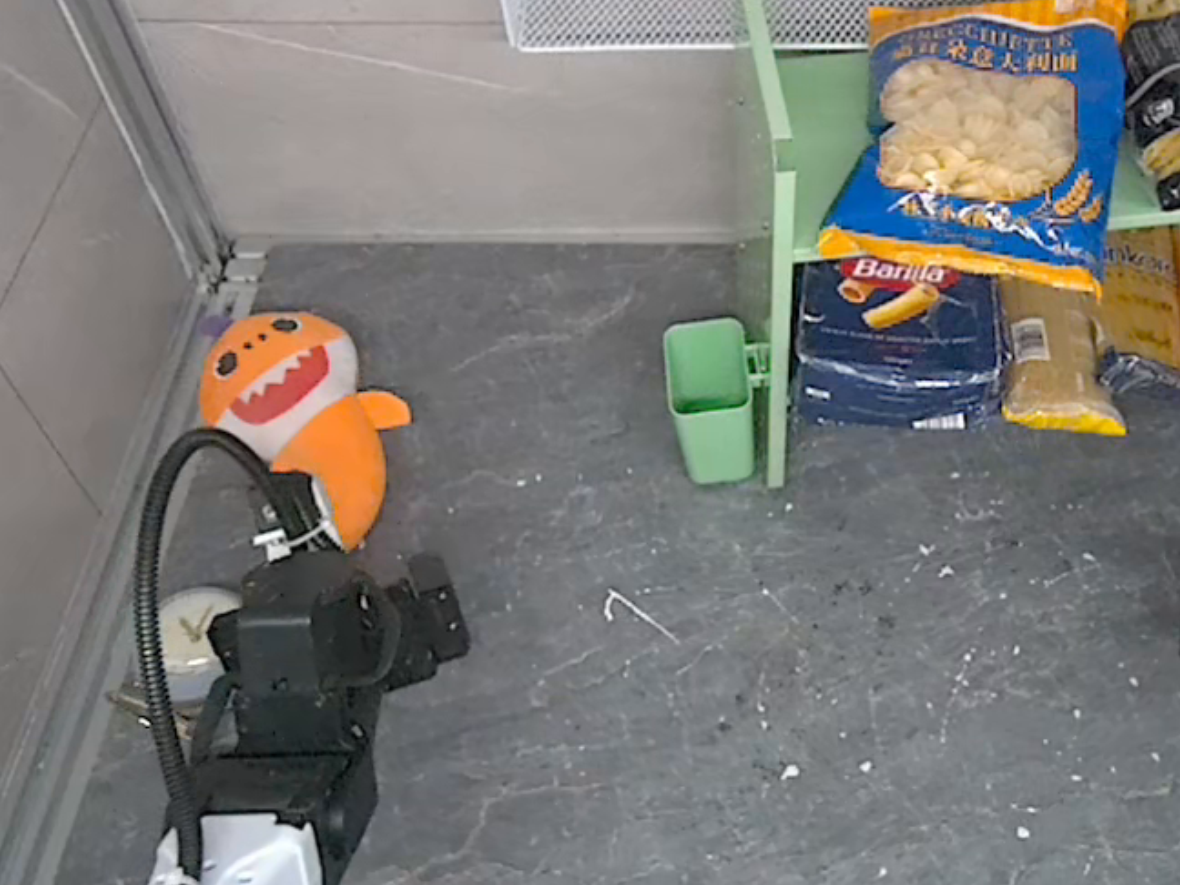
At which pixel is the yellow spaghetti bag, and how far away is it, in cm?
(1055, 330), 96.1 cm
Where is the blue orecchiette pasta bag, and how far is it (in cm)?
(989, 142), 82.5 cm
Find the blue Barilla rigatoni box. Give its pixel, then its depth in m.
(874, 341), 0.920 m
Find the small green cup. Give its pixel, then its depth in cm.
(718, 368), 103.2 cm
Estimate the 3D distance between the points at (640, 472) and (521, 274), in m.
0.26
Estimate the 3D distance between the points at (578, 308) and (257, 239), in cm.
33.5
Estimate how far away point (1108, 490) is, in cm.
106.5
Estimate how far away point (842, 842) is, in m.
0.88
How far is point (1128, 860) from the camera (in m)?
0.88
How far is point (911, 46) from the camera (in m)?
0.88
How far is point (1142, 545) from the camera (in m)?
1.03
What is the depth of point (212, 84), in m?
1.13
